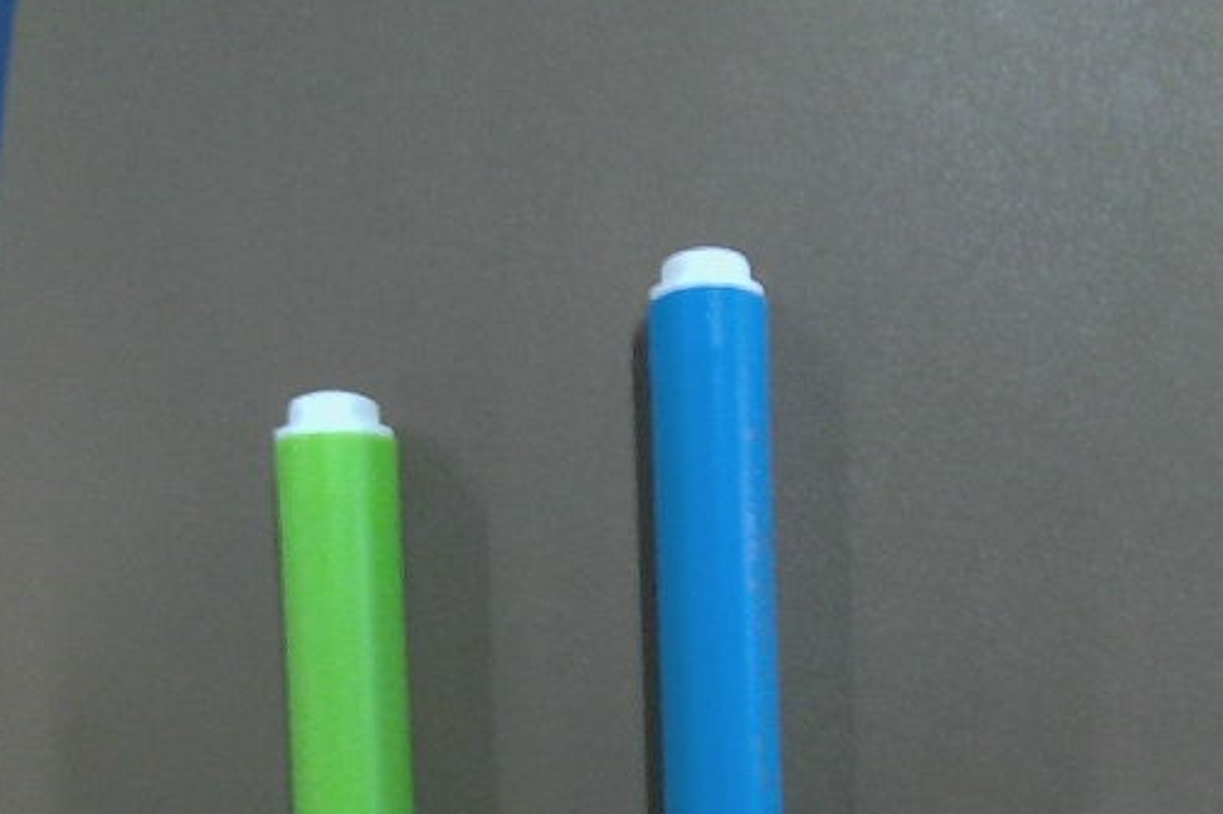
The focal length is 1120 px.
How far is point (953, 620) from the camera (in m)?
0.155
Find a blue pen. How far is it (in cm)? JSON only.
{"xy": [707, 300], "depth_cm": 14.4}
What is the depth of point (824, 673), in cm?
15.5
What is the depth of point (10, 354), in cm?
15.9
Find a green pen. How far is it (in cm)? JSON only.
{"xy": [339, 520], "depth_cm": 14.4}
